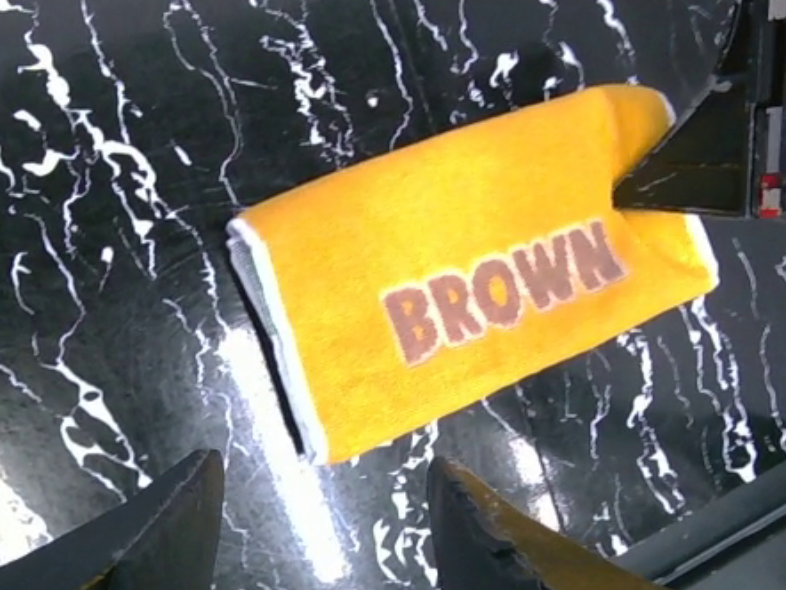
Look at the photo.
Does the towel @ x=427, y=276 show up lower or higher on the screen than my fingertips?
Higher
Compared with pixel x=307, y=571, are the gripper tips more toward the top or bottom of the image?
Top
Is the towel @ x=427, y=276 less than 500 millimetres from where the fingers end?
Yes
